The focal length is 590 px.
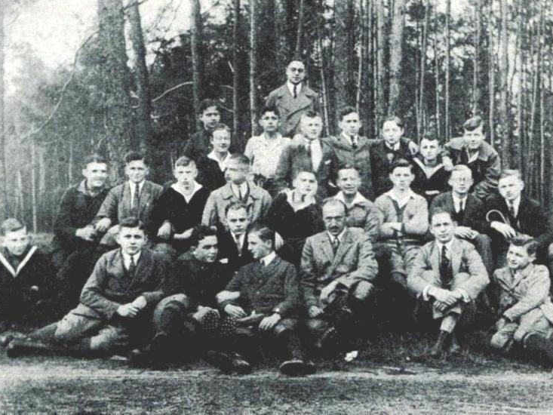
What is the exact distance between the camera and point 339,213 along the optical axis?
4165mm

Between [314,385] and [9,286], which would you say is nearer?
[314,385]

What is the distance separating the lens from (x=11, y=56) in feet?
18.2

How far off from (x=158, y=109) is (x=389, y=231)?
6.42 meters

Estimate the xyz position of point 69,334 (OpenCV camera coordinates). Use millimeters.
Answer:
(-1366, 837, 3921)

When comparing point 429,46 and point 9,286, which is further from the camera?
point 429,46

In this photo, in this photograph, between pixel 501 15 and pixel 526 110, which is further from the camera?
pixel 526 110

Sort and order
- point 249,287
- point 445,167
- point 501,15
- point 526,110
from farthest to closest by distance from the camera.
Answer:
point 526,110
point 501,15
point 445,167
point 249,287

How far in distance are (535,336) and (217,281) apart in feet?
6.99

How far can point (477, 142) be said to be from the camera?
5080 millimetres

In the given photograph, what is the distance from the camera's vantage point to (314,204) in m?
4.53

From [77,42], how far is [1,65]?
34.4 inches

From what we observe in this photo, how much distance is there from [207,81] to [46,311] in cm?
662

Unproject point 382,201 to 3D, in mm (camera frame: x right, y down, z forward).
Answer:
(846, -51, 4689)

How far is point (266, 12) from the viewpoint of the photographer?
34.4 ft

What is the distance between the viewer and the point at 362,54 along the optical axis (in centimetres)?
1125

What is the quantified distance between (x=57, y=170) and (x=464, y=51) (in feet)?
27.1

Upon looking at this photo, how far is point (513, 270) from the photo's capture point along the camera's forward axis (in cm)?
420

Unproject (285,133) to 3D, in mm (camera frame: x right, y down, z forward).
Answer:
(88, -718, 5714)

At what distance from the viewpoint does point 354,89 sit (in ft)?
25.0

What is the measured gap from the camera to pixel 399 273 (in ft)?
14.3

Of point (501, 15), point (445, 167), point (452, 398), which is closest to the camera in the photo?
point (452, 398)

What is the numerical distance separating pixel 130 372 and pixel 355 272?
1607mm
